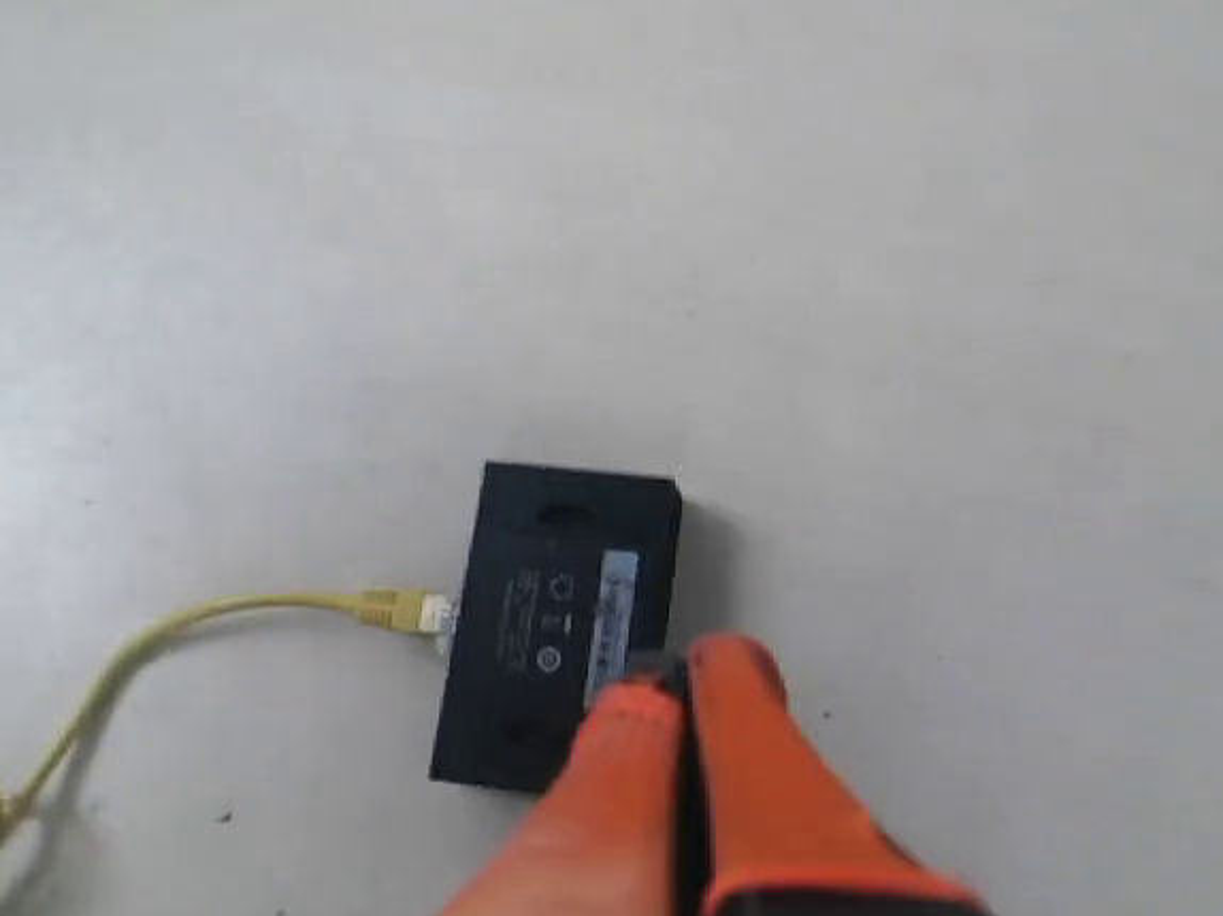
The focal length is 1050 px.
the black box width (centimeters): 5
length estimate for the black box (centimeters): 8
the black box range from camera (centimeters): 27
